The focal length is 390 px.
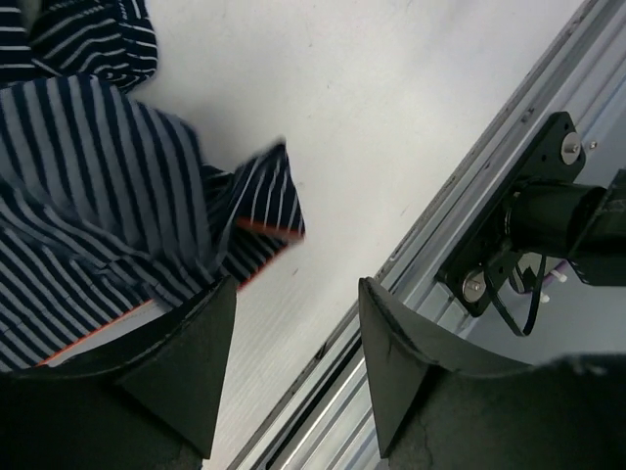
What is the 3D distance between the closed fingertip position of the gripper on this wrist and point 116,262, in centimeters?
9.9

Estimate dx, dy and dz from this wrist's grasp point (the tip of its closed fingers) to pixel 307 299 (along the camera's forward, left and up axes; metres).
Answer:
(0.115, -0.001, -0.026)

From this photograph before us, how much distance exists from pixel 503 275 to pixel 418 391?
12.42 inches

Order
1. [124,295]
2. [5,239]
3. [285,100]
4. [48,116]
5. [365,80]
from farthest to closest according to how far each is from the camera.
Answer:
[365,80]
[285,100]
[124,295]
[5,239]
[48,116]

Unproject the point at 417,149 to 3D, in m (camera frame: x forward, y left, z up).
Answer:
(0.282, -0.077, 0.064)

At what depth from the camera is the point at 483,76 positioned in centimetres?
29.8

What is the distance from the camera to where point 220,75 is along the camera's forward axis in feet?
0.681

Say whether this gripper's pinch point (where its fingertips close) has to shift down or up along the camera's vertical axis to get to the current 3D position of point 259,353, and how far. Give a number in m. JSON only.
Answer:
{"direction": "down", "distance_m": 0.061}

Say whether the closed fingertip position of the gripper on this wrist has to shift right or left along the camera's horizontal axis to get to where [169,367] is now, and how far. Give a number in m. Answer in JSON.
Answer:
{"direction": "left", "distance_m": 0.026}

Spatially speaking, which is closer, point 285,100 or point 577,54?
point 285,100

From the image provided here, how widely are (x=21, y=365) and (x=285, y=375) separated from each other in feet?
0.504

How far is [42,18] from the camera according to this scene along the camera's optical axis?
162 millimetres

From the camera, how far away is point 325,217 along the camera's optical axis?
257 millimetres

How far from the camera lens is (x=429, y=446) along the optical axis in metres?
0.065

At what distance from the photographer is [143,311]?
0.213m

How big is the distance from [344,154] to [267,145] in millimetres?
55

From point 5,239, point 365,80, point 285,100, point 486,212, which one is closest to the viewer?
point 5,239

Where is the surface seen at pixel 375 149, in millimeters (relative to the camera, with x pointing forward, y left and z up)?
(264, -43, 60)

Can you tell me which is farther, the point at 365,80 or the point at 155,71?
the point at 365,80

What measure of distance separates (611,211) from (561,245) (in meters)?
0.039

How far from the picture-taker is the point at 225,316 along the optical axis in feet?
0.431

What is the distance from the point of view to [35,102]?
0.144 meters

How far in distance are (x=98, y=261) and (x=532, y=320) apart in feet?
1.245

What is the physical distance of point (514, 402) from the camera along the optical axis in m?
0.043

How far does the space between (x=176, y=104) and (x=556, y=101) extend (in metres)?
0.335

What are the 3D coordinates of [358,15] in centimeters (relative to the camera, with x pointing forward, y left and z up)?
(23.7, -2.8, 13.8)

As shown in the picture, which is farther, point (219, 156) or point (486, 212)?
point (486, 212)
